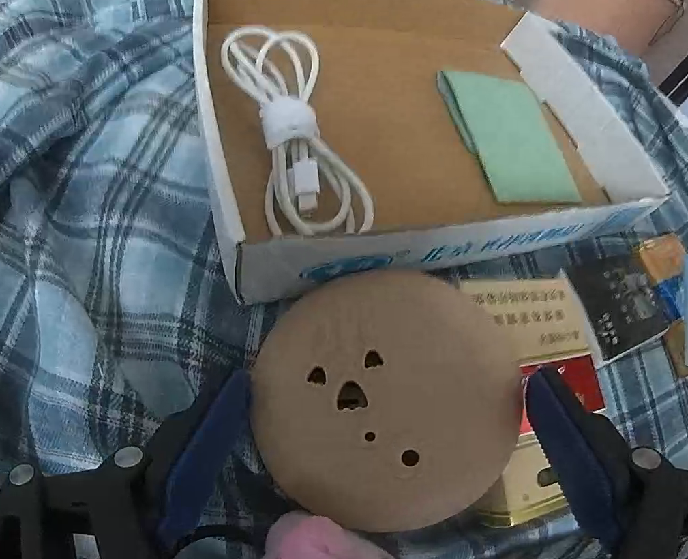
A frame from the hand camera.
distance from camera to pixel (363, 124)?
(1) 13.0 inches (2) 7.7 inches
(2)
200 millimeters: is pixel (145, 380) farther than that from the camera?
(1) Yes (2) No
(2)
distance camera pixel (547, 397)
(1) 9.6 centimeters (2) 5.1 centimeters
(1)
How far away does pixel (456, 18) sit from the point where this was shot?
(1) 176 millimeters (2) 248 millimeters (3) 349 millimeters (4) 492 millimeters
(2)
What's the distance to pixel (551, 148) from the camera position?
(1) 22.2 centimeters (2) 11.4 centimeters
(1)
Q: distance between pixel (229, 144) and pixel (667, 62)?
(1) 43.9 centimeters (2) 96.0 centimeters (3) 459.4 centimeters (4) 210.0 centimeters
(4)
